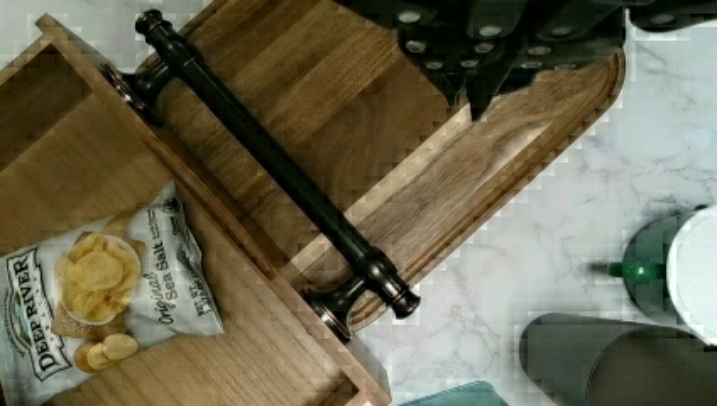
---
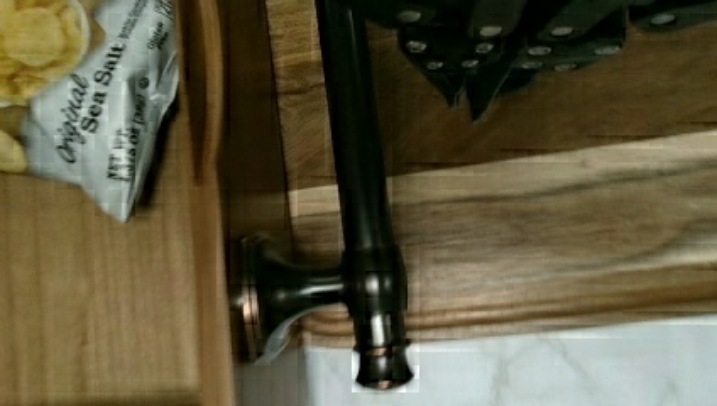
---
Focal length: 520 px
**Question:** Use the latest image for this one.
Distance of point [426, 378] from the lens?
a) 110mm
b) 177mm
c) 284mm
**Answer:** c

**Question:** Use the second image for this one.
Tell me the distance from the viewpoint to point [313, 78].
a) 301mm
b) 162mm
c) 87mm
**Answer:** a

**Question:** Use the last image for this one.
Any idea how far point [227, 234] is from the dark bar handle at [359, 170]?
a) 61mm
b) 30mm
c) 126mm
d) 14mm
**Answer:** a

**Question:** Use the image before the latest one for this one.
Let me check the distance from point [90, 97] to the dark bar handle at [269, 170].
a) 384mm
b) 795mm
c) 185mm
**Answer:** c

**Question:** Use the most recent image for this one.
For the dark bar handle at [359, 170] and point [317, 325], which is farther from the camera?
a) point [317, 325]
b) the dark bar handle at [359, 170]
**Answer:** a

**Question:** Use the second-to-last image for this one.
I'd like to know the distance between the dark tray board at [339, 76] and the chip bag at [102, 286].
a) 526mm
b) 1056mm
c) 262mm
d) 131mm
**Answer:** c

